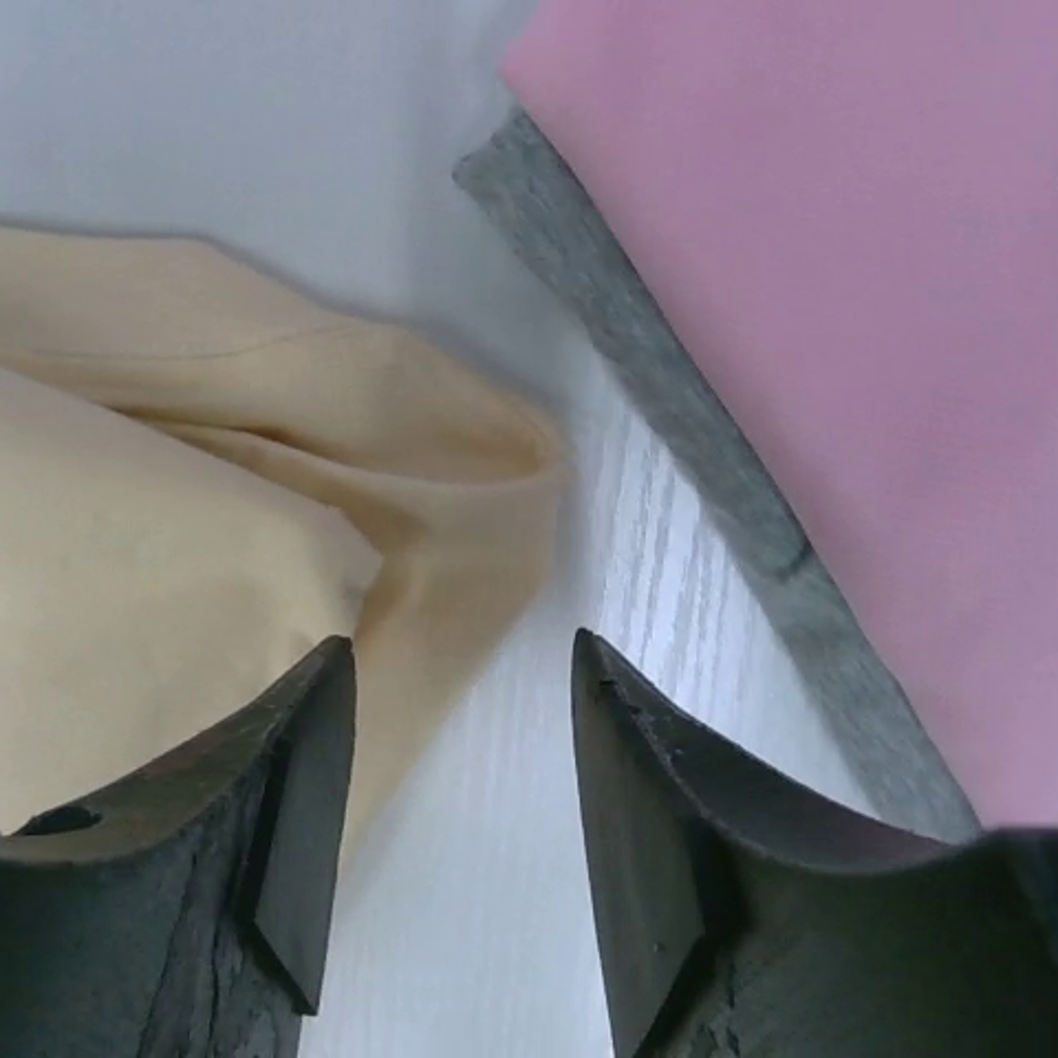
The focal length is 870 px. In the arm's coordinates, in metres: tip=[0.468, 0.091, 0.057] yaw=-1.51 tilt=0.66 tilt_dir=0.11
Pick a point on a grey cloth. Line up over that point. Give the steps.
Grey cloth: pixel (527, 192)
Spot straight below the gripper: (470, 618)
Error right in the image ≈ 0.010 m
Error up in the image ≈ 0.079 m
Image right, in the arm's axes = (cos(yaw), sin(yaw)) = (cos(-1.51), sin(-1.51)) = (0.061, -0.998)
Image up, in the arm's axes = (-sin(yaw), cos(yaw)) = (0.998, 0.061)
Move = error right * image right + error up * image up = 0.010 * (0.061, -0.998) + 0.079 * (0.998, 0.061) = (0.079, -0.005) m
Target = tip + move = (0.468, 0.091) + (0.079, -0.005) = (0.547, 0.086) m
Length of the move = sqrt(0.079^2 + (-0.005)^2) = 0.079 m
Lined up before moving (within 0.02 m)? 0.079 >= 0.02, so no
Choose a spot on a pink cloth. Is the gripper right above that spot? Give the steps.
Pink cloth: pixel (900, 214)
Spot straight below the gripper: (470, 618)
Error right in the image ≈ 0.066 m
Error up in the image ≈ 0.072 m
Image right, in the arm's axes = (cos(yaw), sin(yaw)) = (cos(-1.51), sin(-1.51)) = (0.061, -0.998)
Image up, in the arm's axes = (-sin(yaw), cos(yaw)) = (0.998, 0.061)
Move = error right * image right + error up * image up = 0.066 * (0.061, -0.998) + 0.072 * (0.998, 0.061) = (0.076, -0.061) m
Target = tip + move = (0.468, 0.091) + (0.076, -0.061) = (0.544, 0.030) m
Length of the move = sqrt(0.076^2 + (-0.061)^2) = 0.097 m
Lined up (within 0.02 m)? 0.097 >= 0.02, so no
